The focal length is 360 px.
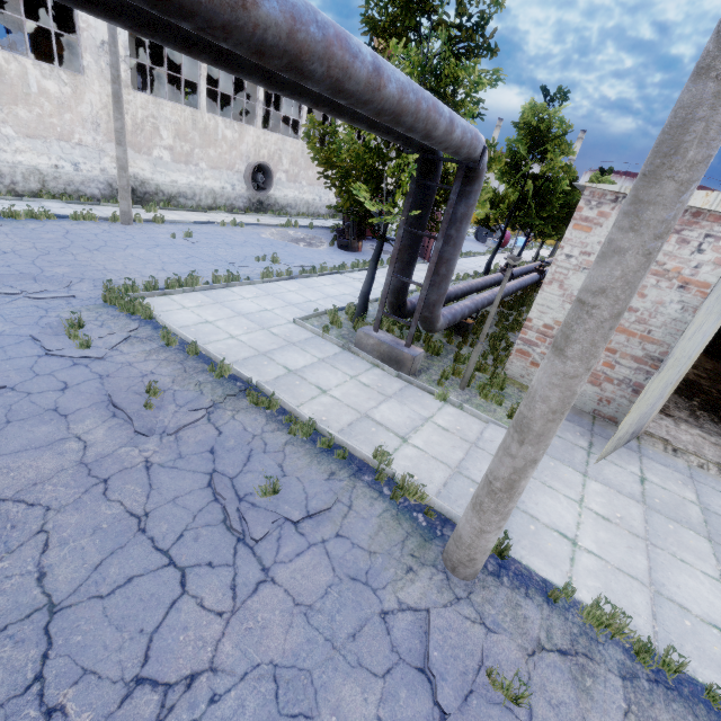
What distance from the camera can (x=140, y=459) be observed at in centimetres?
509

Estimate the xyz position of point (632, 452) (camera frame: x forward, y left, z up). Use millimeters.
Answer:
(8148, -6150, -2075)

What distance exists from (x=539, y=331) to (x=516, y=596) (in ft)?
22.8

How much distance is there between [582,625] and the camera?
4340 mm

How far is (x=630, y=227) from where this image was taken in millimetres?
2736

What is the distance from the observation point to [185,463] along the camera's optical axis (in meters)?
5.20

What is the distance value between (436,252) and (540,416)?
17.9ft

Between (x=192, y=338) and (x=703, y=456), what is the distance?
39.9 feet

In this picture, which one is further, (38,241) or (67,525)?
(38,241)

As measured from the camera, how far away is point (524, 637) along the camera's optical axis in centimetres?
407

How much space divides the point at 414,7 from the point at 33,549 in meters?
11.8

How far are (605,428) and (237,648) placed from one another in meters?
9.09

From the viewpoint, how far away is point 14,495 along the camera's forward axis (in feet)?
14.0

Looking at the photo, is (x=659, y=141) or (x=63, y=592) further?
(x=63, y=592)

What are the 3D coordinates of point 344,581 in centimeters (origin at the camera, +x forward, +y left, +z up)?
(419, 19, -257)

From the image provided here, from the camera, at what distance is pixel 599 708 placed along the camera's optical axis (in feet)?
11.9

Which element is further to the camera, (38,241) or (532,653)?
(38,241)

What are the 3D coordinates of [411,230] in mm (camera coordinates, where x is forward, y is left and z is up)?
(8234, -1171, 2972)

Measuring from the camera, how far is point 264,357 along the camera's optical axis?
8.34 metres

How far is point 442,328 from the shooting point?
32.4 ft

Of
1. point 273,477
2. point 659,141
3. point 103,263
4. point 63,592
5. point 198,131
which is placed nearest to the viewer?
point 659,141

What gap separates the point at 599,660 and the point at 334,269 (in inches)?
588

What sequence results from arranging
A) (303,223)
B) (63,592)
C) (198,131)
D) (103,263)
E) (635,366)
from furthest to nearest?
(303,223) → (198,131) → (103,263) → (635,366) → (63,592)
